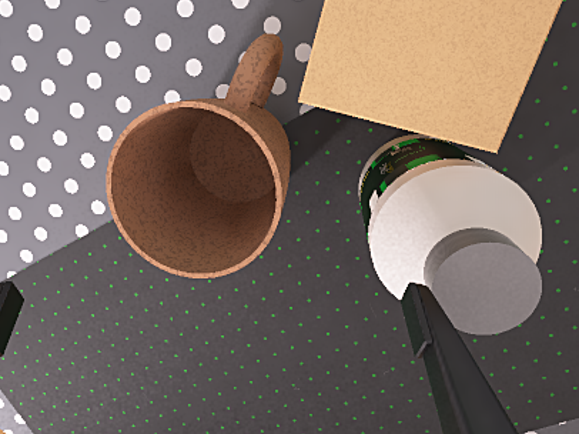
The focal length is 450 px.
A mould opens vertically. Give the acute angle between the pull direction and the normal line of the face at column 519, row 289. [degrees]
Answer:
0 degrees.
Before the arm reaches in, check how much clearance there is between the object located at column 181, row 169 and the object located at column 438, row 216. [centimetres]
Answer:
3.5 centimeters.
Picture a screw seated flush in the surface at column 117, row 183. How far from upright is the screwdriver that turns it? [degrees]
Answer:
88 degrees.
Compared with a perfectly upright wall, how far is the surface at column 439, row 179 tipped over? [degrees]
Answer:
34 degrees.
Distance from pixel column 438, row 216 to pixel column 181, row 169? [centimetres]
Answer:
14.5 centimeters.
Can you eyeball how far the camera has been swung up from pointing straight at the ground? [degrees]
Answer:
18 degrees.
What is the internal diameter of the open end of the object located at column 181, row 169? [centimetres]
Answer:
6.6 centimeters.
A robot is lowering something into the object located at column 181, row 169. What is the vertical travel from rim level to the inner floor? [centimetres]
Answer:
9.0 centimeters.
